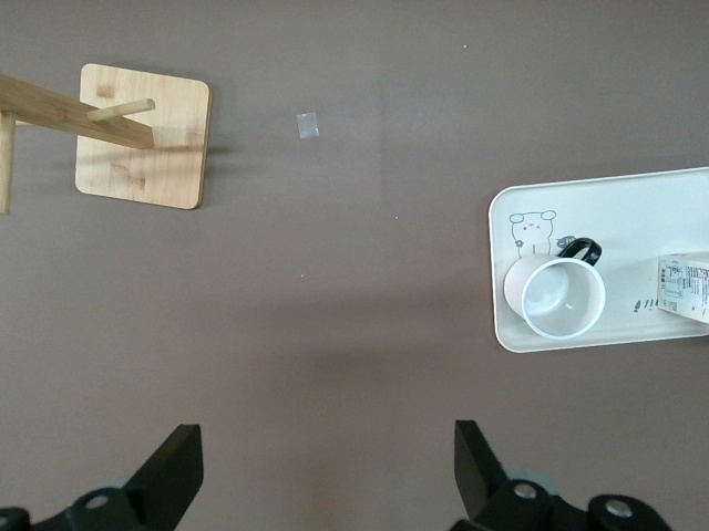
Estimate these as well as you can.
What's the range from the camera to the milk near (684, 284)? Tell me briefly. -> Maybe 51.9 centimeters.
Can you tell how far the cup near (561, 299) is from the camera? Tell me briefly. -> 56.8 centimeters.
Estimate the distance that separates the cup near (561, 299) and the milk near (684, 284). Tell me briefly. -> My estimate is 13.9 centimeters.
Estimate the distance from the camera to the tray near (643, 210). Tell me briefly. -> Maybe 54.8 centimeters.
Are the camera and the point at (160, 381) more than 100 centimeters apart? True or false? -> False
